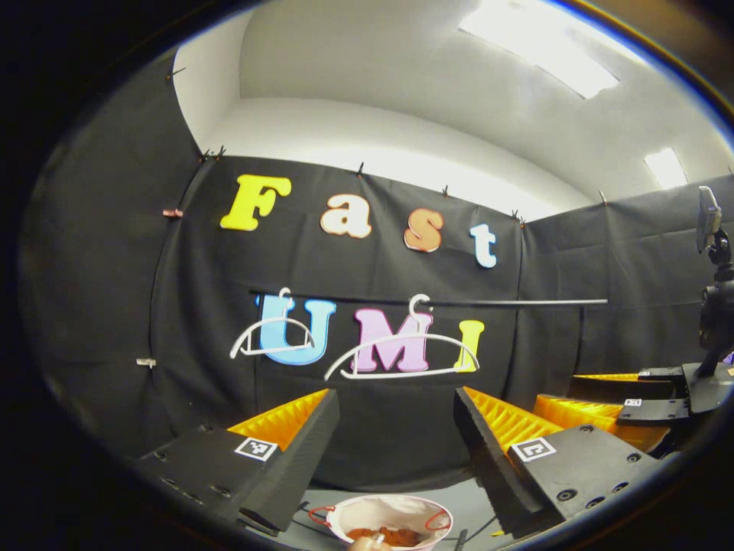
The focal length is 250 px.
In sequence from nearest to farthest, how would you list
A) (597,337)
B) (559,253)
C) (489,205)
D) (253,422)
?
(253,422), (597,337), (559,253), (489,205)

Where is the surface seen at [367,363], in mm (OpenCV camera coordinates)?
(-6, 420, 966)

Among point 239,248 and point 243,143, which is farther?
point 243,143

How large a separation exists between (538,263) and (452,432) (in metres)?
1.089

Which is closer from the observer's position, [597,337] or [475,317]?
[597,337]

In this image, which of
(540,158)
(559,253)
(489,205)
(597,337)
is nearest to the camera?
(597,337)

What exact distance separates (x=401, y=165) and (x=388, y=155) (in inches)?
5.88

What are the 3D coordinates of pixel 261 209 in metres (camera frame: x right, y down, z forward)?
(-0.492, -0.340, 1.011)

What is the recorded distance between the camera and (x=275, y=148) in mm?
1595

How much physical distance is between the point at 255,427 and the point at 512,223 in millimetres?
1602

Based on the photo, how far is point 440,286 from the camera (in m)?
1.101

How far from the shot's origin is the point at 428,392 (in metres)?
0.970

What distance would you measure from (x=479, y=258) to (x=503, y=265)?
6.37 inches

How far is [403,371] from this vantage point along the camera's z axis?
98.6 cm

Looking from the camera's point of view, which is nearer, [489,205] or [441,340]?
[441,340]

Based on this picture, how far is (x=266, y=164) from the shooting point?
1.092m

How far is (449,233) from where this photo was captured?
1.190m

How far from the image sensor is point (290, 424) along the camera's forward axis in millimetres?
104

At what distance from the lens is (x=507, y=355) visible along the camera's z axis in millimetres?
1063

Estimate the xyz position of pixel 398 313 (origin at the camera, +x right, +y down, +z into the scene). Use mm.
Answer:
(136, 188, 1046)

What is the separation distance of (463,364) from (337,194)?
3.618ft

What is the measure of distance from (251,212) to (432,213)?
2.952ft

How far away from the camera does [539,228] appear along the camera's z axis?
3.545 feet
